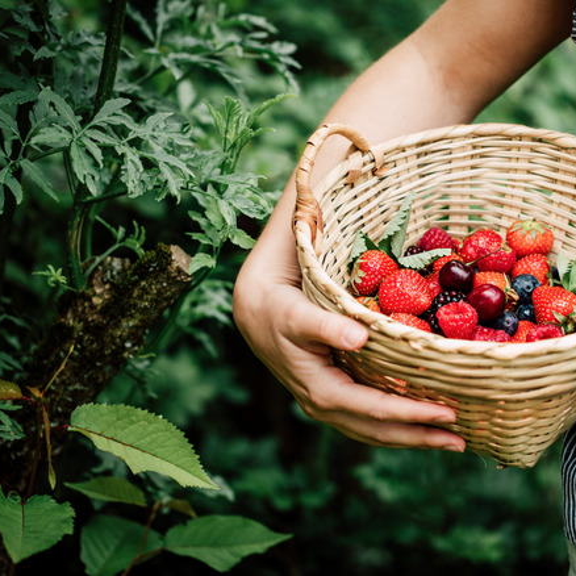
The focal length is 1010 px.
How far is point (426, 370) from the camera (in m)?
0.518
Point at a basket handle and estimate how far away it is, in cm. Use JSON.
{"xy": [305, 174], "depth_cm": 57.8}
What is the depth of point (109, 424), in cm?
54.5
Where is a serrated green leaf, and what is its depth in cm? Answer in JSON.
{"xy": [141, 442], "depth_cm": 54.5}
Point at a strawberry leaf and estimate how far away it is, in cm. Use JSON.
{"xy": [397, 229], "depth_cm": 66.7}
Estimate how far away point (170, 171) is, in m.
0.553
